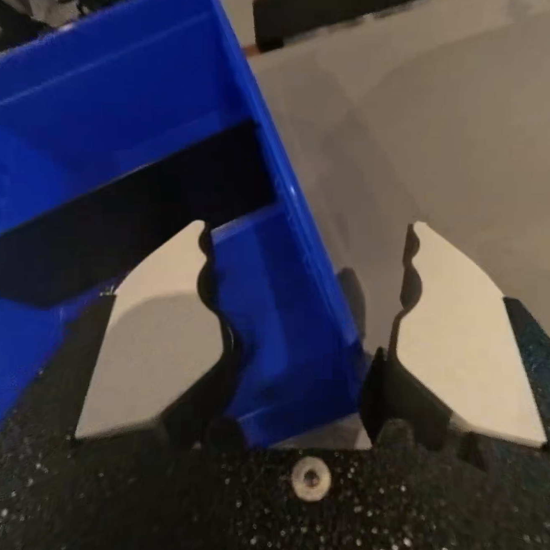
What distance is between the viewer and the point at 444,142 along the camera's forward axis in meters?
0.231

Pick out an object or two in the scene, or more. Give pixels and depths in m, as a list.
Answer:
- blue plastic bin (115,113): 0.292 m
- grey bench (513,126): 0.218 m

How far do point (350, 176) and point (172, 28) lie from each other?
0.173 metres

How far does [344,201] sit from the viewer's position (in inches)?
9.40

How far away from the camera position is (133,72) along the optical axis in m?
0.265

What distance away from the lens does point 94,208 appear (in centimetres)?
19.9

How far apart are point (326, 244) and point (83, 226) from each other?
151 millimetres

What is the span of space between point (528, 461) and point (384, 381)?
13.2 centimetres

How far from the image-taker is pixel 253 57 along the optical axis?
0.334m

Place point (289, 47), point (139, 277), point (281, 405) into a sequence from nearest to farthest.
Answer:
point (139, 277) < point (281, 405) < point (289, 47)

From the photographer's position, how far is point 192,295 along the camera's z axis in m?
0.092

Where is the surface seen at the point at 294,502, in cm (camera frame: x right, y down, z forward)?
(0.3, 3.2, 5.0)

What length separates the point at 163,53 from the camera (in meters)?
0.256

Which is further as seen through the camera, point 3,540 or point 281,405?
point 281,405

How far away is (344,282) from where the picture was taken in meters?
0.216

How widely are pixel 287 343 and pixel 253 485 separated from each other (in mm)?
160

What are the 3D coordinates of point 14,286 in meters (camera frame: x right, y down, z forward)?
(-0.164, 0.005, 0.233)
